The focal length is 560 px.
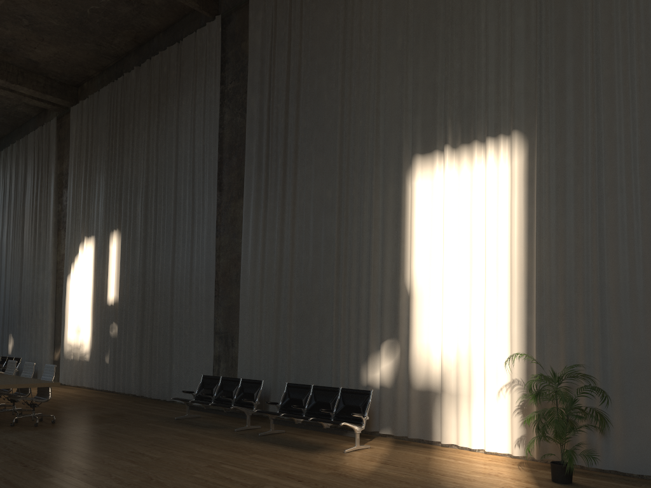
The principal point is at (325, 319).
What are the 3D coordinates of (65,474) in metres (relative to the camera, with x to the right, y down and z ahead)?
(-2.86, 1.71, 6.14)

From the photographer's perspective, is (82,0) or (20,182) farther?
(20,182)

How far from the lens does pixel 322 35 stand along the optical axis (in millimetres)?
10169

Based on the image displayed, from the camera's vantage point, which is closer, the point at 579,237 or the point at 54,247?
the point at 579,237

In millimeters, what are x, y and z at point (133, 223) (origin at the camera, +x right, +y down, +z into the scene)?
(-4958, -2472, 14451)

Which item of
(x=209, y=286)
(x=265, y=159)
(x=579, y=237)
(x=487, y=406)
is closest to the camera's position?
(x=579, y=237)

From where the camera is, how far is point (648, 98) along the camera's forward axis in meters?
6.51

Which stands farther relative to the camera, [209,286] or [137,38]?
[137,38]

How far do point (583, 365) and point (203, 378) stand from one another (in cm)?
691

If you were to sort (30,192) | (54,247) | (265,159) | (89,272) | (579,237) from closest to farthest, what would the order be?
(579,237), (265,159), (89,272), (54,247), (30,192)

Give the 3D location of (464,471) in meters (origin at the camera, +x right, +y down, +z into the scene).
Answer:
(1.67, 1.83, 6.73)

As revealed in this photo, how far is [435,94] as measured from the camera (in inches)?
333

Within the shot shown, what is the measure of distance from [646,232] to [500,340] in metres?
2.18

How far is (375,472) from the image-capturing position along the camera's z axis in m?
6.57

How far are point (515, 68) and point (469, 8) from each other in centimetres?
134

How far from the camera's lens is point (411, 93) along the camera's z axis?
8.84 meters

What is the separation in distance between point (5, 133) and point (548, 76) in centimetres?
2149

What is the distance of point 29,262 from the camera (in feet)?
63.0

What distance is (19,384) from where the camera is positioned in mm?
8758

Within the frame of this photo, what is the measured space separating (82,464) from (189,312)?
6.22m

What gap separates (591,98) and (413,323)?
148 inches

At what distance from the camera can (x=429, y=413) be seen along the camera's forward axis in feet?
27.2

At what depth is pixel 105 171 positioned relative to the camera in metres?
15.6
